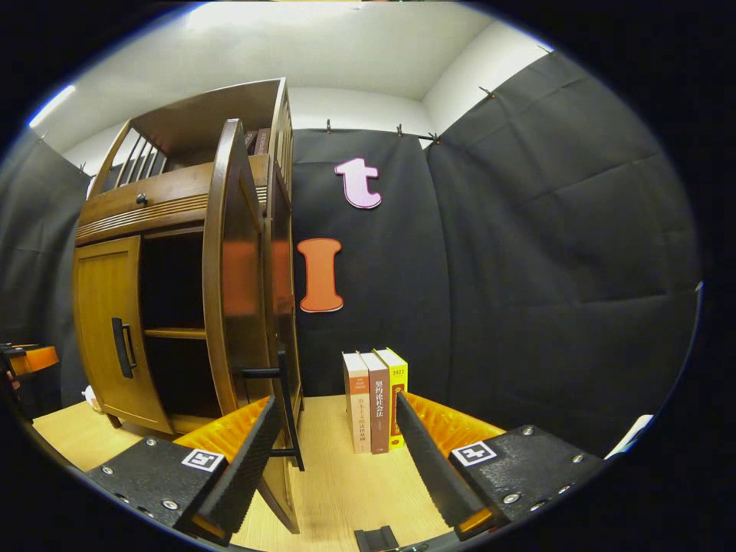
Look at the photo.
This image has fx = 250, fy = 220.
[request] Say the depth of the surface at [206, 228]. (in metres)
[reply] 0.127 m
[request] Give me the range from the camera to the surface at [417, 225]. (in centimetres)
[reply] 109.4 cm
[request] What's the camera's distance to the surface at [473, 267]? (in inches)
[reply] 38.1 in
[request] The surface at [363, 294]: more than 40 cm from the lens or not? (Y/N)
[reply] Y
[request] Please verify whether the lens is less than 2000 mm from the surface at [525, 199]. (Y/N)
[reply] Y
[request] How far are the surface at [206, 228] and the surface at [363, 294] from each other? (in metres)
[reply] 0.898 m
